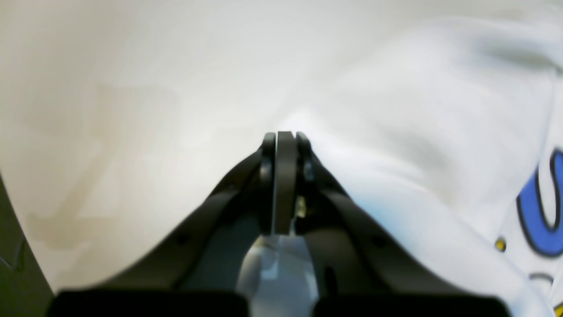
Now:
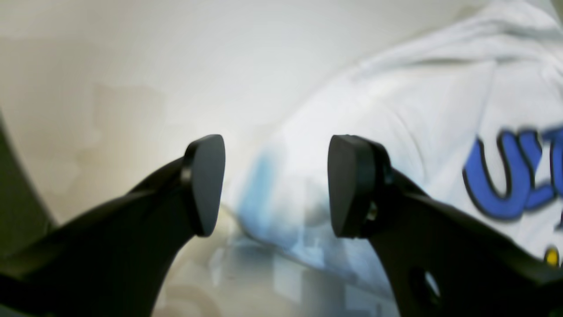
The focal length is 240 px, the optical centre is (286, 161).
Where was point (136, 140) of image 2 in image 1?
[107, 105]
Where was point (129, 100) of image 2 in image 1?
[108, 55]
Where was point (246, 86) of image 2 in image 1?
[257, 60]
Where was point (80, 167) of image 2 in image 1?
[30, 129]
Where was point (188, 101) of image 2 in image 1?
[183, 68]
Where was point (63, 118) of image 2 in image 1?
[21, 66]
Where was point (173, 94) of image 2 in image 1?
[165, 57]
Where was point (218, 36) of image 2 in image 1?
out of view
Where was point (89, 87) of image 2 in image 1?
[63, 34]
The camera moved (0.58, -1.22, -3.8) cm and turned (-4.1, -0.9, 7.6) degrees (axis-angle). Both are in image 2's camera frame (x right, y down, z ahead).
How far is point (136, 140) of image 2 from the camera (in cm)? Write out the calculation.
Same point in image 1: (107, 105)
Lens distortion: small
Without the rotation = (107, 105) rotated by (4.1, 0.9, -7.6) degrees = (103, 112)
Parallax in x = 103 - 136 = -33 px
Pixels from centre = 103 - 286 = -183 px
Depth = (focal length * move right - pixels from centre * move ahead) / parallax = (240 * 0.58 - (-183) * (-3.8)) / (-33) = (139.2 - 695.4) / (-33) = -556.2 / (-33) = 16.9 cm
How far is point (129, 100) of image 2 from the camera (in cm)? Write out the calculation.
Same point in image 1: (108, 55)
Lens distortion: small
Without the rotation = (108, 55) rotated by (4.1, 0.9, -7.6) degrees = (95, 60)
Parallax in y = 60 - 100 = -40 px
Pixels from centre = 60 - 161 = -101 px
Depth = (focal length * move down - pixels from centre * move ahead) / parallax = (240 * (-1.22) - (-101) * (-3.8)) / (-40) = (-292.8 - 383.8) / (-40) = -676.6 / (-40) = 16.9 cm
